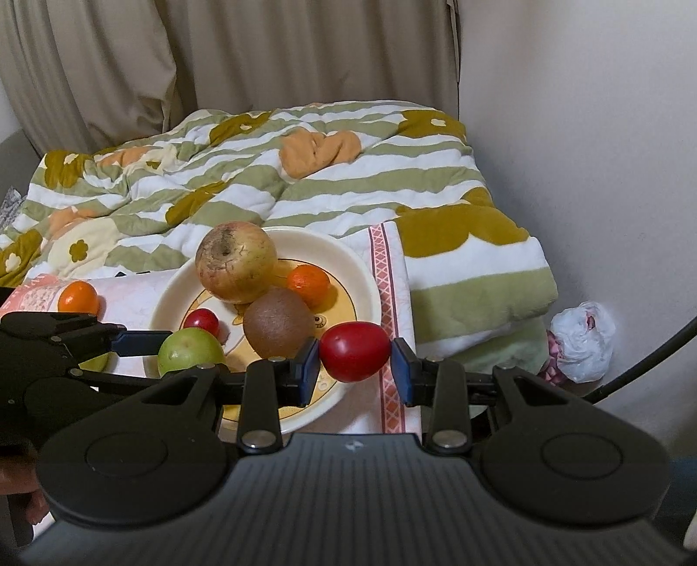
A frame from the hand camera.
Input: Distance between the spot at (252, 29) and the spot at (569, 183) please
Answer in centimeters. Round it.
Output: It's about 121 cm.
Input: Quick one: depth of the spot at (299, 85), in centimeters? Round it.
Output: Its depth is about 118 cm.
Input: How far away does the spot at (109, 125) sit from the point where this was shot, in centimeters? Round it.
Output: It's 104 cm away.
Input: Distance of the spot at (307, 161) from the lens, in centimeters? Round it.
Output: Somewhere near 78 cm.
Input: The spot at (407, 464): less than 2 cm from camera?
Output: nope
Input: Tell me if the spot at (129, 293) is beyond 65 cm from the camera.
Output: nope
